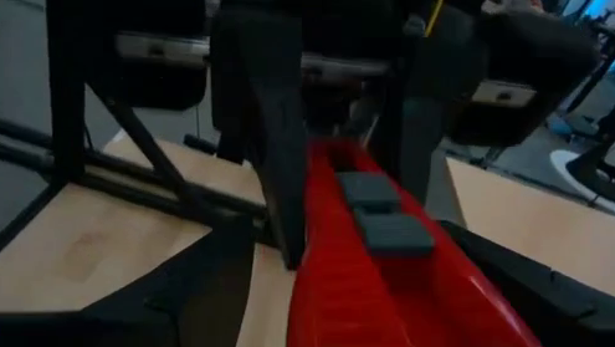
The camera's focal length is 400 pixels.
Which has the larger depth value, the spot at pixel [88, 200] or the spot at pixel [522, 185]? the spot at pixel [522, 185]
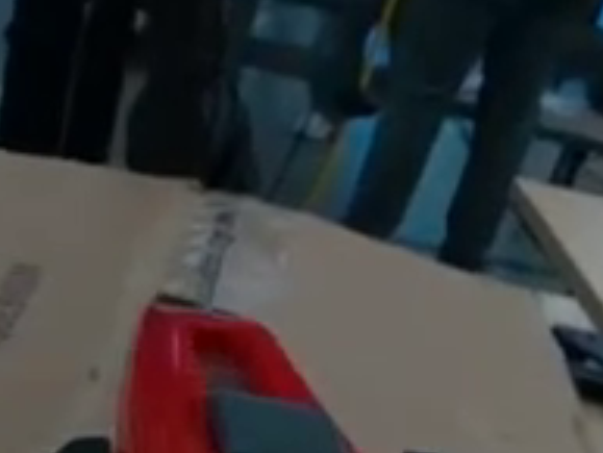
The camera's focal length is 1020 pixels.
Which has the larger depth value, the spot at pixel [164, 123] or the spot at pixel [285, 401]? the spot at pixel [164, 123]
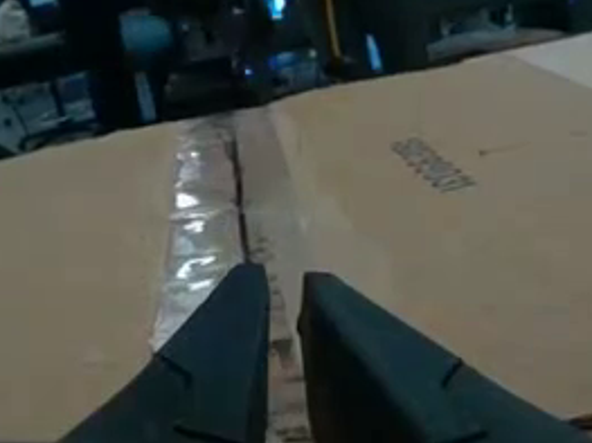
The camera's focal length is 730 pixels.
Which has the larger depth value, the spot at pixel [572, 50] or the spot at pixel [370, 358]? the spot at pixel [572, 50]
